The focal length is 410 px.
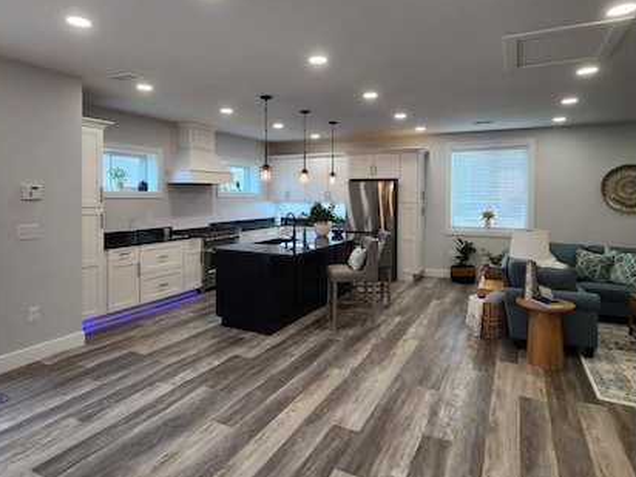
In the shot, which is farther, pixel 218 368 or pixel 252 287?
pixel 252 287

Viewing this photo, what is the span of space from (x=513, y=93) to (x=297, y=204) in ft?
17.1

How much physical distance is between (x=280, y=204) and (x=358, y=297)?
3.50 m

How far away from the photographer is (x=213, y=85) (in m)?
3.97

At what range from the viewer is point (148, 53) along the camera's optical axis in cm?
305

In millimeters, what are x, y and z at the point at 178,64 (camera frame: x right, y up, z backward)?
(-1211, 1515, -3298)

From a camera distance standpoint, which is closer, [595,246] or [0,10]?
[0,10]

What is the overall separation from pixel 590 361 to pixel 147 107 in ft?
18.2

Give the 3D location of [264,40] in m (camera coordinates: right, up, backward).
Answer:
(-0.39, 1.45, -2.80)

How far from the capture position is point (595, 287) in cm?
506

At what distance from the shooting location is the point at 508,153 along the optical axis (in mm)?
6962

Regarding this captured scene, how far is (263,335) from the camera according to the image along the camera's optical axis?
14.6ft

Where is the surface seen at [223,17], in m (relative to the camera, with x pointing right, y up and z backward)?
(-0.61, 1.41, -2.41)

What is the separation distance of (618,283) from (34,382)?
20.5 ft

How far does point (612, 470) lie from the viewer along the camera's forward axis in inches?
97.6

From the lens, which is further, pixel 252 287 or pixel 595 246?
pixel 595 246

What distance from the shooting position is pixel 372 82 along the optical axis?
3880 millimetres

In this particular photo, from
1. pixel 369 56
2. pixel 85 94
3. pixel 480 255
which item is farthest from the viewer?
pixel 480 255

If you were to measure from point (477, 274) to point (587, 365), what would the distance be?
3485 millimetres

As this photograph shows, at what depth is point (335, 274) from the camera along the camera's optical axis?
4743 mm

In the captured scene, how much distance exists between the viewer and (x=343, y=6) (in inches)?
89.4

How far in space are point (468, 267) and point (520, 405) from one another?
414 centimetres

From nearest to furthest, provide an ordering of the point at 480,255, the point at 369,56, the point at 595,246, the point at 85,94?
the point at 369,56 → the point at 85,94 → the point at 595,246 → the point at 480,255
